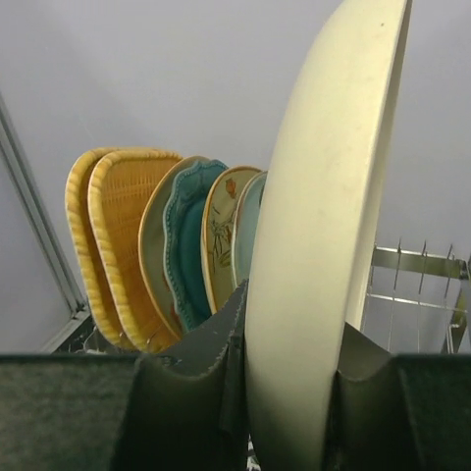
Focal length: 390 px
Question: Would tapping the dish rack at (x=421, y=267) from the right move it closer to the middle of the image? Return JSON.
Answer: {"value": "yes"}

Question: Would the part of the dish rack at (x=421, y=267) be in the half of this photo touching the neighbouring image if the neighbour went on the left? Return JSON.
Answer: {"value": "no"}

